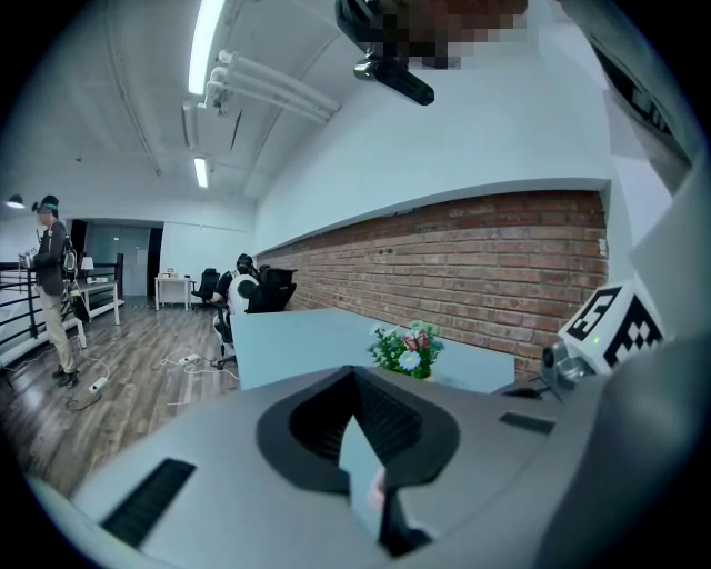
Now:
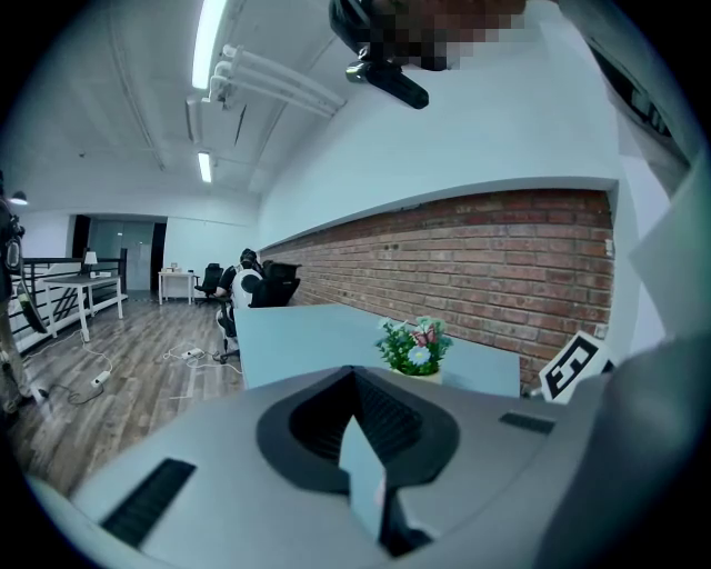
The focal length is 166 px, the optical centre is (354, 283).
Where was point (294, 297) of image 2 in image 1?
[291, 301]
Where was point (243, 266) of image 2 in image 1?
[240, 271]
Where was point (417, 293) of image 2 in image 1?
[412, 297]
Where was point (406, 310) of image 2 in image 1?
[401, 314]
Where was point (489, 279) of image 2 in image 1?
[483, 282]
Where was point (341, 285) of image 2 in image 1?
[337, 289]
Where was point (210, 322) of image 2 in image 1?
[207, 328]
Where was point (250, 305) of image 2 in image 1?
[246, 310]
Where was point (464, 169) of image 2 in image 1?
[456, 173]
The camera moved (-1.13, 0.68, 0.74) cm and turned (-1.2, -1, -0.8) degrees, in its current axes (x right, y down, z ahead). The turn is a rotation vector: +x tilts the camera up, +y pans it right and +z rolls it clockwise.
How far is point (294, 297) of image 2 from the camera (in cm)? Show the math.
Same point in image 1: (291, 301)
Lens distortion: small
Corrected for the turn = (291, 301) rotated by (1.2, 1, 0.8) degrees = (294, 297)
Shift in x = 294 - 294 = 0 px, too small to triangulate
Depth by eye ≈ 221.8 cm
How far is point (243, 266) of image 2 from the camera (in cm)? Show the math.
Same point in image 1: (240, 271)
Lens distortion: too large to triangulate
Depth by eye ≈ 147.2 cm
